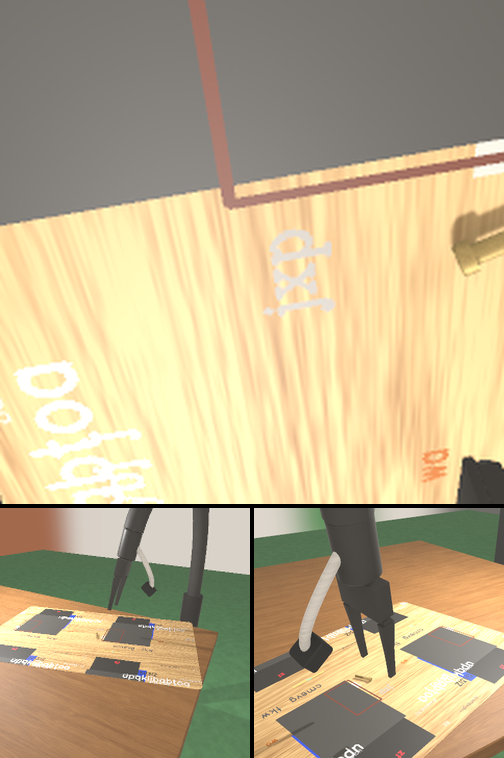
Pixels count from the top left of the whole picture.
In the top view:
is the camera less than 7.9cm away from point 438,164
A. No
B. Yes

A.

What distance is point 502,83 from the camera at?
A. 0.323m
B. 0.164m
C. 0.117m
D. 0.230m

B.

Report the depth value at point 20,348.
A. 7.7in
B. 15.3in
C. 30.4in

A.

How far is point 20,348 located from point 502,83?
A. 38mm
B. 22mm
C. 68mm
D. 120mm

D.

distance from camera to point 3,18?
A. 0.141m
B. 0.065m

A.

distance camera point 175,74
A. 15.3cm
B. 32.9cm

A.

